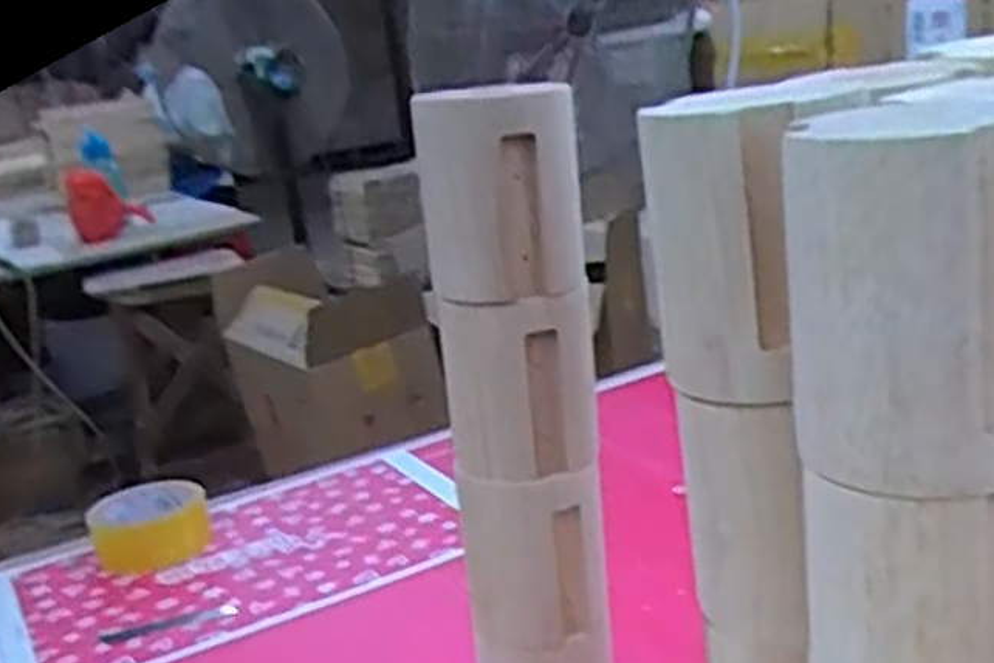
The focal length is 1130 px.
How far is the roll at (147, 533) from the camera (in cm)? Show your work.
Opposite edges: (86, 527), (211, 527)
Physical span ≈ 11.7 cm
Span in pixels = 211 − 86 = 125 px
Depth = focal length × physical span ÷ span in pixels = 1130 × 11.7 ÷ 125 = 105.8 cm
